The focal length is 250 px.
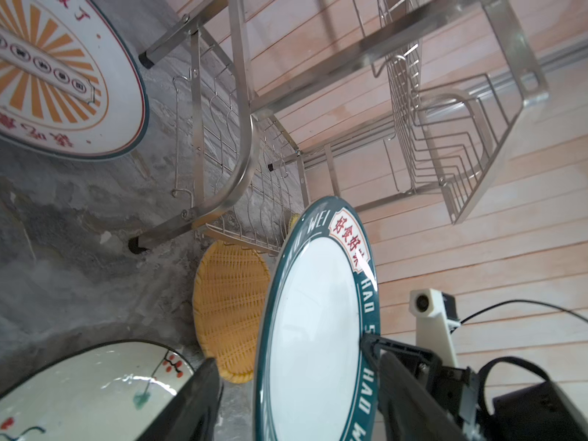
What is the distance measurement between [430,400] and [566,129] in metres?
0.94

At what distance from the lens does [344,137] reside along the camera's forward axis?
85.1cm

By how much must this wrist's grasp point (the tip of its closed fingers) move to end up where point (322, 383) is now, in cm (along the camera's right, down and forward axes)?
(2.2, 6.6, 9.8)

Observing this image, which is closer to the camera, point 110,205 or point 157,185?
point 110,205

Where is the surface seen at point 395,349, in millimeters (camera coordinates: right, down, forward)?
(103, 122, 245)

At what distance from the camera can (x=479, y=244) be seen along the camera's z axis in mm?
680

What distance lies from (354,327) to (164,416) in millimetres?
206

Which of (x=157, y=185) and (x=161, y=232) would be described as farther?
(x=157, y=185)

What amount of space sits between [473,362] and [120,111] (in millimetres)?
881

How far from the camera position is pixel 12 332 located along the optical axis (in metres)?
0.16

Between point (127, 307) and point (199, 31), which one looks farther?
point (199, 31)

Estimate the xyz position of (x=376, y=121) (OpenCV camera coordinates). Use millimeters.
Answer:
(270, -303, 812)

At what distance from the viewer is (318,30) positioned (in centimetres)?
52.0

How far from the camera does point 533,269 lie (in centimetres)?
62.3

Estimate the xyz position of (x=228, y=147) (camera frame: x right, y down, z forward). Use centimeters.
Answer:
(-11.8, -12.2, 45.2)

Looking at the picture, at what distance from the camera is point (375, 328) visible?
0.26m

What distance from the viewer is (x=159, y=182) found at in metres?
0.29

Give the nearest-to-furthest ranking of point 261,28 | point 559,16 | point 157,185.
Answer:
1. point 157,185
2. point 261,28
3. point 559,16

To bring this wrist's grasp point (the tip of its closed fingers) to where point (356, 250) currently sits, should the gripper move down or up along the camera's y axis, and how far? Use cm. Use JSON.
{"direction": "up", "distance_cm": 2.6}

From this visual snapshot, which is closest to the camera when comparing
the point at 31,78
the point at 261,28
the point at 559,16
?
the point at 31,78

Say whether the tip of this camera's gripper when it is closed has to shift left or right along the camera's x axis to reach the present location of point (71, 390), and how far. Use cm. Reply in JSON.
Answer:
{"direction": "left", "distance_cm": 15.1}

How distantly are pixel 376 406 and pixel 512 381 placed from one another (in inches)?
24.51

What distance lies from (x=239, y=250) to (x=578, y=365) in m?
0.82

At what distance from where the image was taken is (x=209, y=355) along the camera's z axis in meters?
0.26

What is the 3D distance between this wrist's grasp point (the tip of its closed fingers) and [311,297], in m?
0.10

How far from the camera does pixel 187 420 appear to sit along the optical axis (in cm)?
6.8

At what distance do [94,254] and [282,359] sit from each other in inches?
7.21
